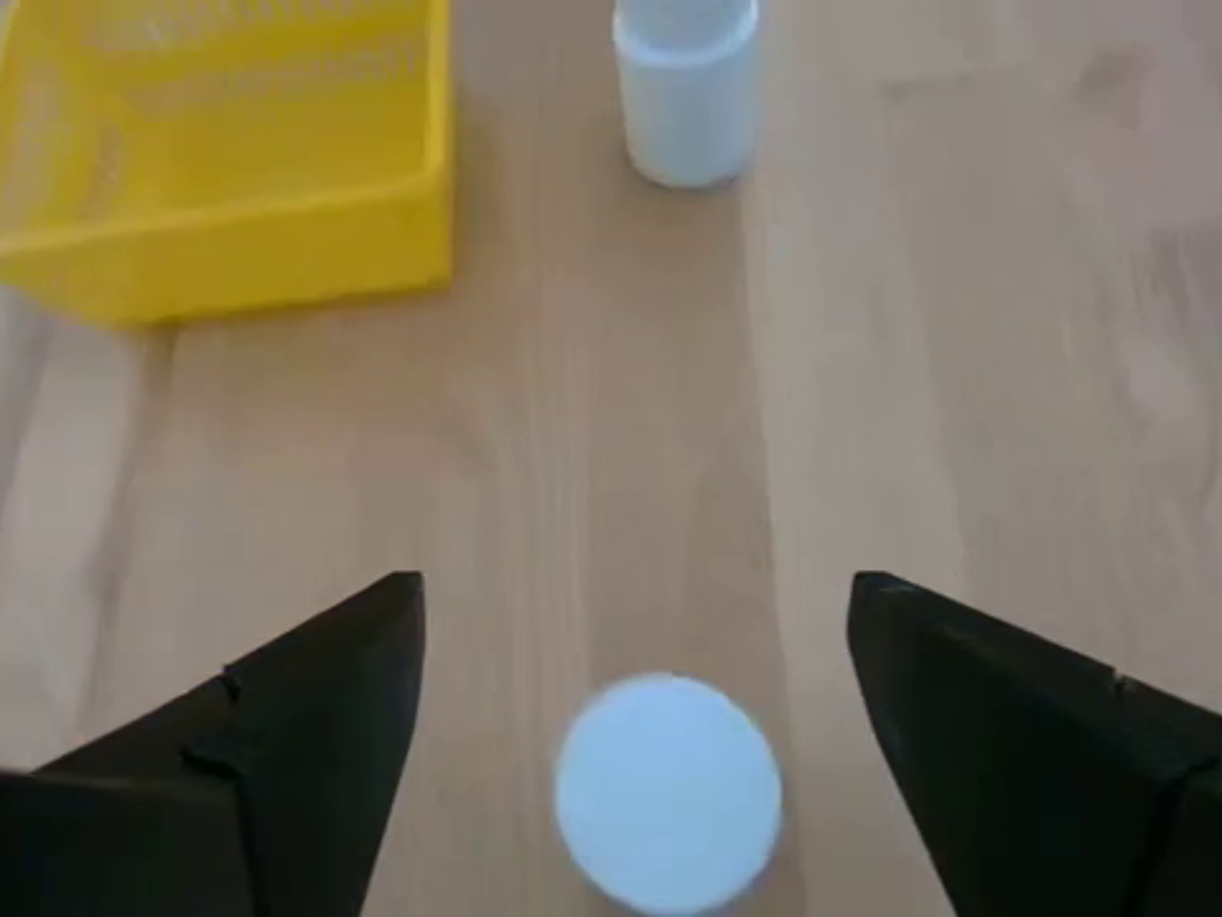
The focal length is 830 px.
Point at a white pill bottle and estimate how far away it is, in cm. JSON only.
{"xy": [688, 39], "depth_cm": 21.4}
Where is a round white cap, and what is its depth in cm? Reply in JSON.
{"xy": [665, 767], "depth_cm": 13.1}
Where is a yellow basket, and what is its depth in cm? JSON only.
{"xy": [202, 166], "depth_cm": 30.3}
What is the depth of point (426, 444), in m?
0.24
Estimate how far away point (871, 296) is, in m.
0.24
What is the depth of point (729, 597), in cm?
21.1
